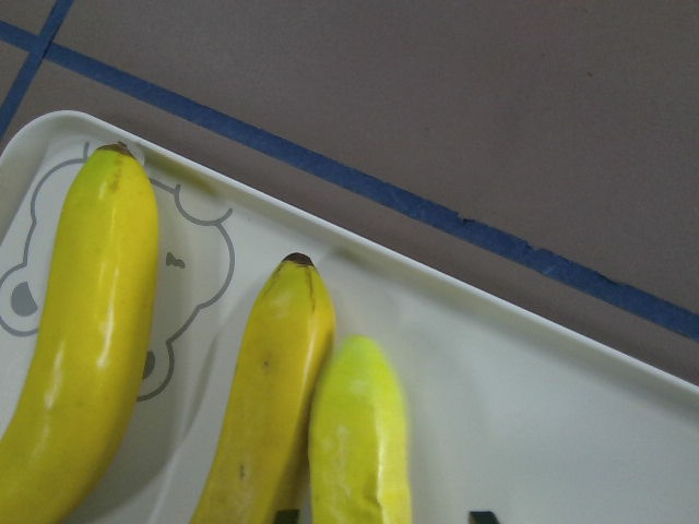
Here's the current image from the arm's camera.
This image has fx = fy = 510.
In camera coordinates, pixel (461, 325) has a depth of 0.21m.
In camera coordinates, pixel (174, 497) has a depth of 0.22m.
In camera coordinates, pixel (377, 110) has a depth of 0.23m.
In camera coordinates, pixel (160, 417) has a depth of 0.22m.
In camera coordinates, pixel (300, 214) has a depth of 0.22m.
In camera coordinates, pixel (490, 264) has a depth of 0.21m.
